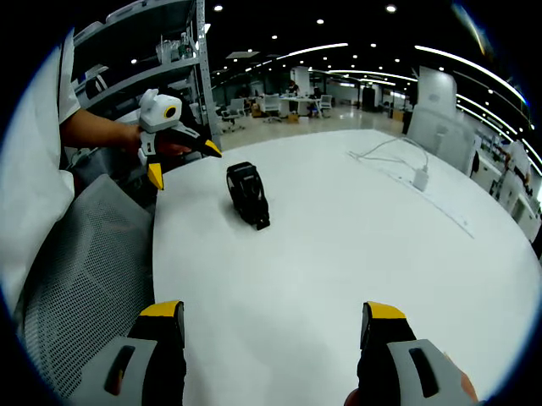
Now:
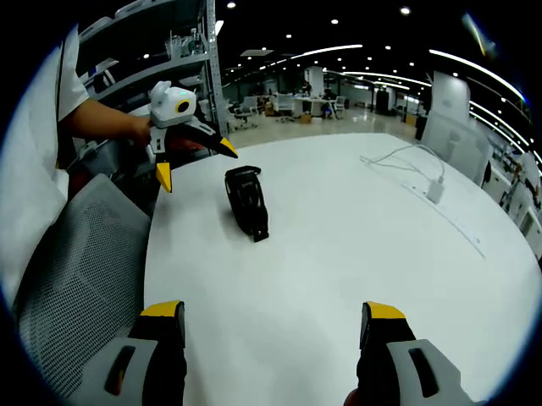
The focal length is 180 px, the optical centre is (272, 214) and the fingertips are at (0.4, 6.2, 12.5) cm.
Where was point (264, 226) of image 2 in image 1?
[265, 215]
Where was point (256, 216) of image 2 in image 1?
[257, 207]
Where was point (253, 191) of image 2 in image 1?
[255, 183]
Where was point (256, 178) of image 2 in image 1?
[256, 171]
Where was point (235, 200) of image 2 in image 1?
[237, 192]
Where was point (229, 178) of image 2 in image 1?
[231, 173]
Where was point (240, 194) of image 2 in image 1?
[243, 186]
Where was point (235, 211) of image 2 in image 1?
[236, 203]
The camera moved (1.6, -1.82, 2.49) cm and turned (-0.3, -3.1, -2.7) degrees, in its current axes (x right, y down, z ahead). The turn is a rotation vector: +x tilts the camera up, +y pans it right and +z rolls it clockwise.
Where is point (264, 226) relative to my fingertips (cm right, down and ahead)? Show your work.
Match in image 1: (265, 215)
Lens distortion: small
Without the rotation = (265, 215) rotated by (0.3, 3.1, 2.7) degrees = (275, 214)
Disparity in y = 214 - 226 = -12 px
Pixels from centre = 214 - 214 = 0 px
Depth = (focal length × move down - pixels from centre × move ahead) / disparity = (180 × (-1.82) - 0 × 2.49) / (-12) = (-327.6 - 0) / (-12) = -327.6 / (-12) = 27.3 cm
Right of the camera = (x - centre x) × depth / focal length = (264 - 272) × 27.3 / 180 = -1.2 cm
Down from the camera = (y - centre y) × depth / focal length = (226 - 214) × 27.3 / 180 = 1.8 cm
From the fingertips = (right, down, depth) - fingertips = (-1.2, 1.8, 27.3) - (0.4, 6.2, 12.5) = (-1.6, -4.4, 14.8) cm
Is that point where the fingertips would close? no
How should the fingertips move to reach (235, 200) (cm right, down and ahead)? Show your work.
Match in image 1: (237, 192)
Lens distortion: small
Without the rotation = (237, 192) rotated by (0.3, 3.1, 2.7) degrees = (248, 190)
Disparity in x = 248 - 235 = 13 px
Pixels from centre = 248 - 272 = -24 px
Depth = (focal length × move right - pixels from centre × move ahead) / disparity = (180 × 1.6 - (-24) × 2.49) / 13 = (288 - (-59.76)) / 13 = 347.76 / 13 = 26.8 cm
Right of the camera = (x - centre x) × depth / focal length = (235 - 272) × 26.8 / 180 = -5.5 cm
Down from the camera = (y - centre y) × depth / focal length = (200 - 214) × 26.8 / 180 = -2.1 cm
From the fingertips = (right, down, depth) - fingertips = (-5.5, -2.1, 26.8) - (0.4, 6.2, 12.5) = (-5.9, -8.3, 14.3) cm
Is that point where the fingertips would close? no
